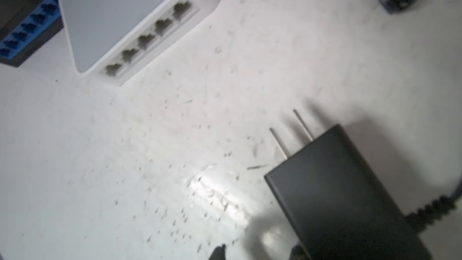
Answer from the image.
Q: From the camera's view, does putting your hand on the right side of the black power adapter at (343,210) and pushing move the black power adapter at (343,210) toward the black switch at (16,24)?
A: Yes
Q: Using pixel coordinates with the origin at the top-left corner, does the black switch at (16,24) have a larger x value than the black power adapter at (343,210)?
A: No
